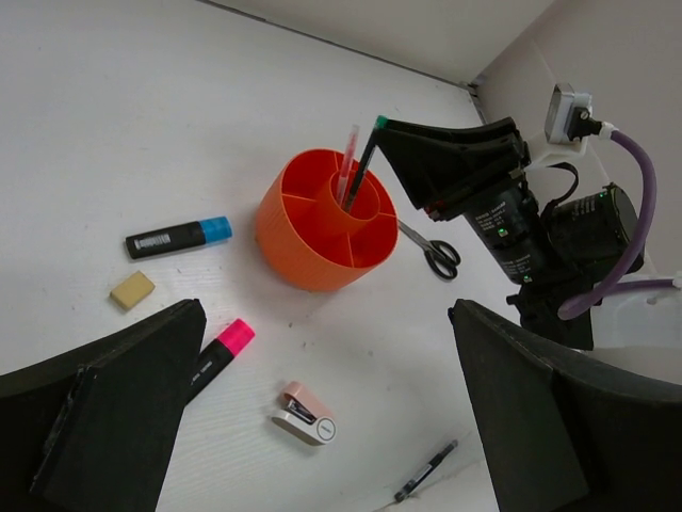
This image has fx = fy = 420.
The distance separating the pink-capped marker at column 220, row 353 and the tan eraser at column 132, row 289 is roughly 10 cm.
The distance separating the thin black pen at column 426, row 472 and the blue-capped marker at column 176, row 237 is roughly 38 cm.
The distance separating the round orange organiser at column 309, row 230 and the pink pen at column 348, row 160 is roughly 8 cm.
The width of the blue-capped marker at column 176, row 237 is 3 cm.
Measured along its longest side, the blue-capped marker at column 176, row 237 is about 10 cm.
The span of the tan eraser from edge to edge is 2 cm.
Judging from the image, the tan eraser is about 3 cm long.
